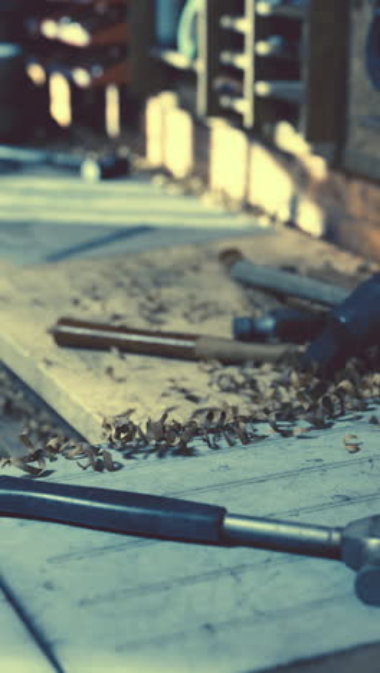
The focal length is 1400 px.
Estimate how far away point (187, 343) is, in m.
1.182
